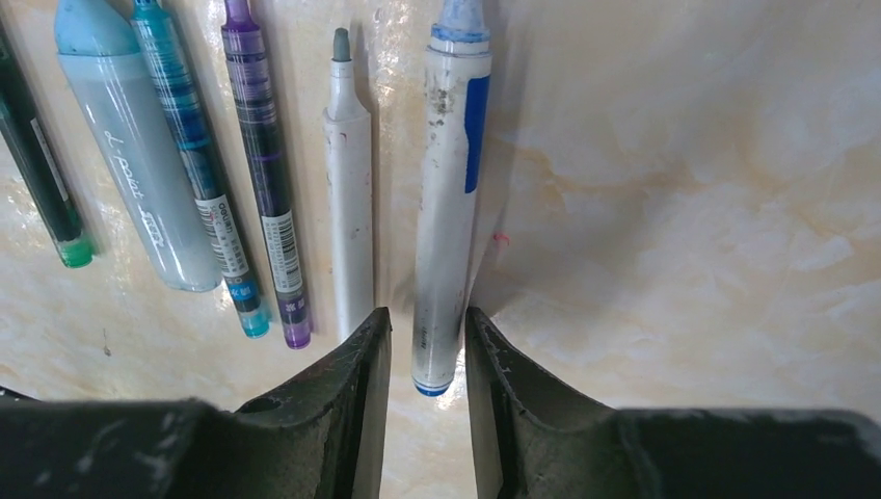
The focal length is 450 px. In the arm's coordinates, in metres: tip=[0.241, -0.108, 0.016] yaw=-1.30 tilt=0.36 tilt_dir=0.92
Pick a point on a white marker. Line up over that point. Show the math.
White marker: at (460, 57)
Where the gripper would land: (428, 314)
Offset right in the picture ~ 0.009 m
Offset up in the picture ~ 0.082 m
Picture right, in the arm's axes = (cos(yaw), sin(yaw)) = (cos(-1.30), sin(-1.30)) = (0.267, -0.964)
Picture up, in the arm's axes = (-sin(yaw), cos(yaw)) = (0.964, 0.267)
Move = offset right * picture right + offset up * picture up = 0.009 * (0.267, -0.964) + 0.082 * (0.964, 0.267) = (0.081, 0.013) m
New position = tip + move = (0.241, -0.108) + (0.081, 0.013) = (0.322, -0.095) m
Length of the move = sqrt(0.081**2 + 0.013**2) = 0.082 m
Lined up to begin with (within 0.02 m)? 0.082 >= 0.02, so no
